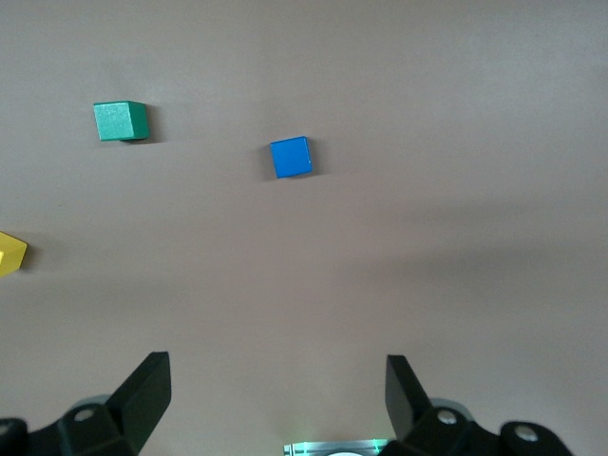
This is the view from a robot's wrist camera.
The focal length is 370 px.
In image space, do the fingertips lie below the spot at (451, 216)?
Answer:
Yes.
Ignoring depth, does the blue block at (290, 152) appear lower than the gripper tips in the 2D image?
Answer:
No.
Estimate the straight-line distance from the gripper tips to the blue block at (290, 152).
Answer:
36.3 cm.
